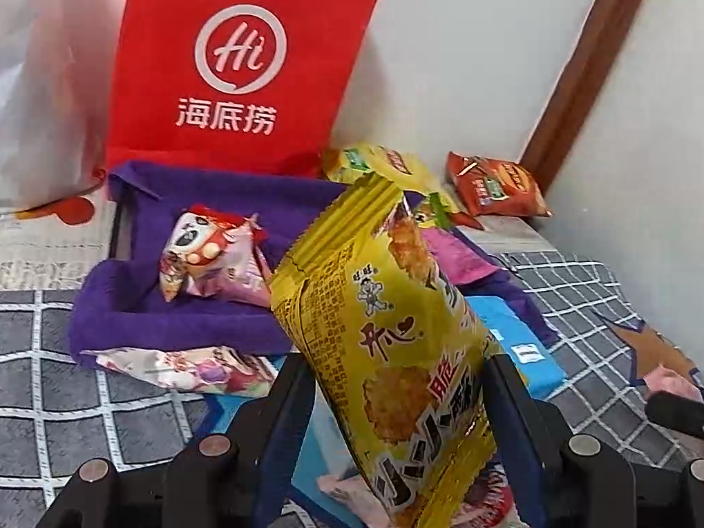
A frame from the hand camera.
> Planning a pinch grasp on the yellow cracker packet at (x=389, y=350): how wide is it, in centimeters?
4
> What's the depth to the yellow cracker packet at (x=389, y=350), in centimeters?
9
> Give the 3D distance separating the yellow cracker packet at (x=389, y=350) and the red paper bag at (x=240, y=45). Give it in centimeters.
34
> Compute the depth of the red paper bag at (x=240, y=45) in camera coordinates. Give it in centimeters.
33
